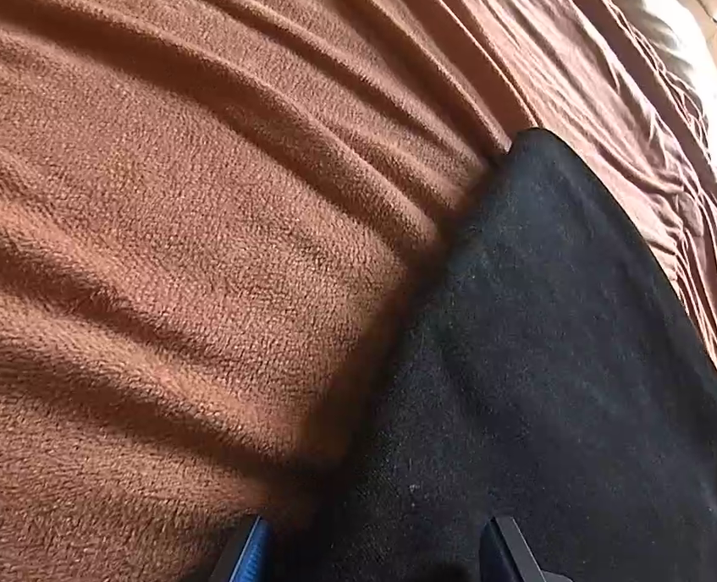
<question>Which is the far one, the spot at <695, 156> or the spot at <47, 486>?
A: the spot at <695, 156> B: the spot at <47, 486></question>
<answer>A</answer>
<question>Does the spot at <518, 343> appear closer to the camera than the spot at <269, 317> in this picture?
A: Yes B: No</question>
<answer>B</answer>
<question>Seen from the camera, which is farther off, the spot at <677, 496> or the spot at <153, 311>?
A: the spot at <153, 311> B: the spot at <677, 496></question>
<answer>B</answer>
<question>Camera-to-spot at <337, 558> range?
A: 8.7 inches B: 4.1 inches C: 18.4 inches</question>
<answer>B</answer>
